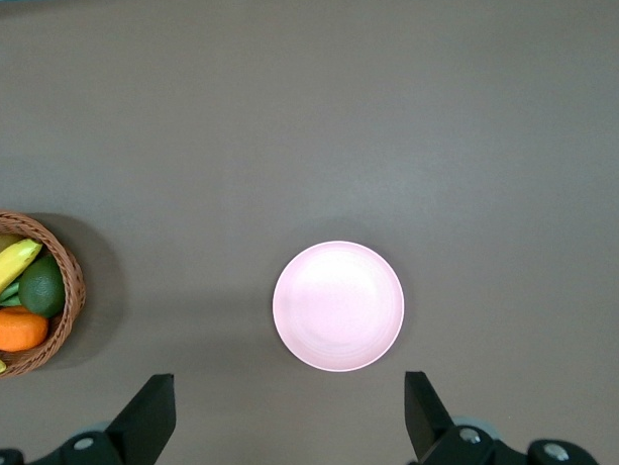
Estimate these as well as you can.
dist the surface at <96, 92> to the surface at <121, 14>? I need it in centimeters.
13.0 cm
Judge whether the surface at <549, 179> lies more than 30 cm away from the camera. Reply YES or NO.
YES
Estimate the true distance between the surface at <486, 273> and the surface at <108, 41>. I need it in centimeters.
69.9 cm
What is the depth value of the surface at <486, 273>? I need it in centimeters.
59.7 cm
